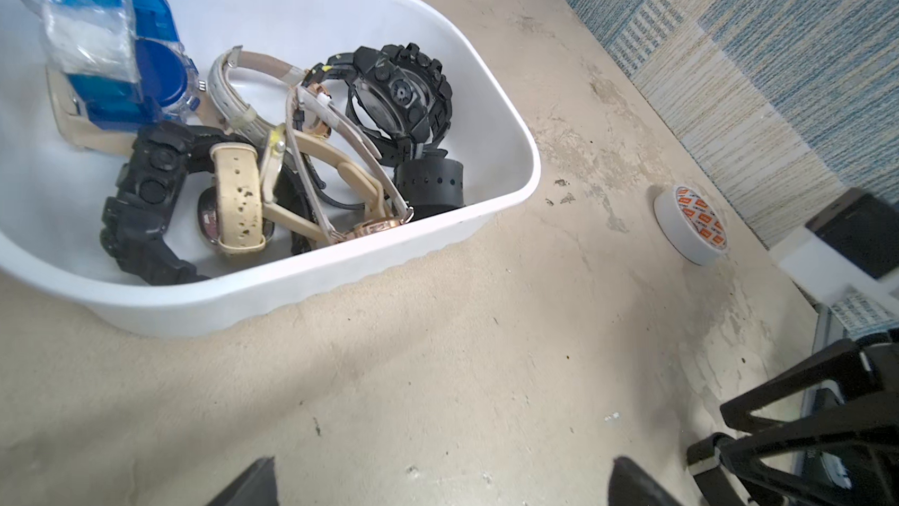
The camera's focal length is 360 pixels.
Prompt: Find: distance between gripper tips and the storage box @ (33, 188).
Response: approx. 18.0 cm

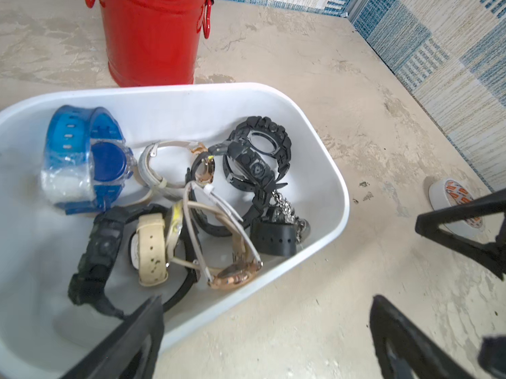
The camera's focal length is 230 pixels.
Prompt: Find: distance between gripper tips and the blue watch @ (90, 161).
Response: approx. 11.7 cm

